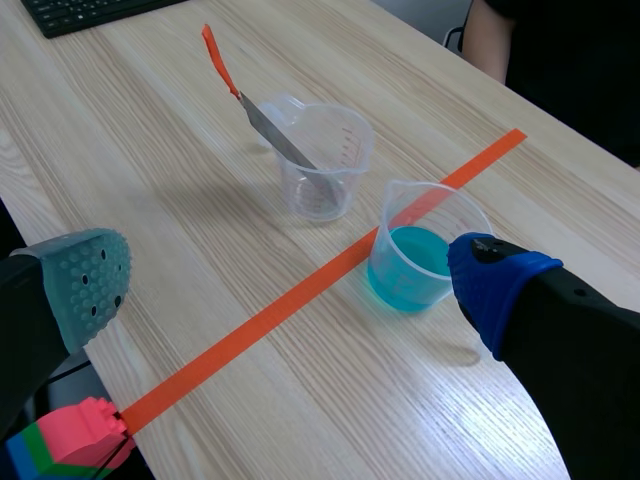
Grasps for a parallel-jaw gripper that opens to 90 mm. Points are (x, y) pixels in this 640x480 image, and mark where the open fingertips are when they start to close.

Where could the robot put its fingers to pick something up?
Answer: [[198, 67], [303, 82]]

